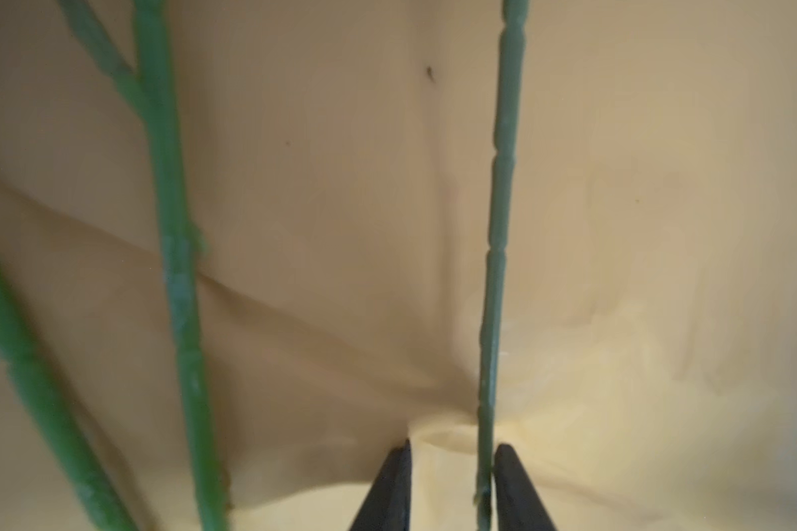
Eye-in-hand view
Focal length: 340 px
| the single darker stem at column 499, row 187 offset from fingertips | right by 1.5 cm, up by 6.8 cm, forward by 2.4 cm |
